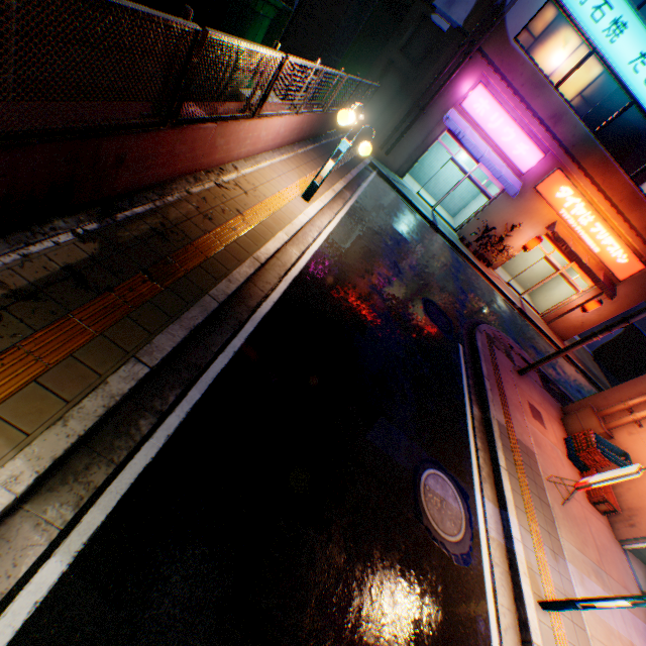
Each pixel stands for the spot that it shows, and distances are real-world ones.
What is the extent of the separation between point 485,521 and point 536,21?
61.0ft

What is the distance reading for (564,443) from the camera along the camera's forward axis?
965 cm

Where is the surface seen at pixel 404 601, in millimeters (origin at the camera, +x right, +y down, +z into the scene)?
(976, 3341, 3881)

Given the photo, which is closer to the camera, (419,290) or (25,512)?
(25,512)

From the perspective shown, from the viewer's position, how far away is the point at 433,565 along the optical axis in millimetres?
4441

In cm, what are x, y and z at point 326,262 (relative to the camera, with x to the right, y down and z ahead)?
(8, -139, 750)

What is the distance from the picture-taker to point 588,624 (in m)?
5.47

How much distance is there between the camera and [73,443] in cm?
265

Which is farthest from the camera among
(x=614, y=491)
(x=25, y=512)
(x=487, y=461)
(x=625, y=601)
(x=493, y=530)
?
(x=614, y=491)

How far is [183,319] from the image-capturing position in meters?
3.97

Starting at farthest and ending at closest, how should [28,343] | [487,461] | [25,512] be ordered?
1. [487,461]
2. [28,343]
3. [25,512]

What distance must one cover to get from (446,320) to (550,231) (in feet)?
35.2

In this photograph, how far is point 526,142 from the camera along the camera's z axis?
593 inches

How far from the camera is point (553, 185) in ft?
51.5

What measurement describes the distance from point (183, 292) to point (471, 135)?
16.7 meters

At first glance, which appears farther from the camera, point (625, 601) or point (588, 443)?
point (588, 443)

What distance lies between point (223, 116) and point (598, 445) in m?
11.9

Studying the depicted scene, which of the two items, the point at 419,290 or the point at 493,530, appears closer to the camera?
the point at 493,530

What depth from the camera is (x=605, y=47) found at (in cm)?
1270

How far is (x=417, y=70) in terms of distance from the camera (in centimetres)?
1505

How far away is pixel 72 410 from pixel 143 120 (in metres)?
3.23

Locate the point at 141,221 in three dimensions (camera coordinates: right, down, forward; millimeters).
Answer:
(-2504, -1402, 4465)

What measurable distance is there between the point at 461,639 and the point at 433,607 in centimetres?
53
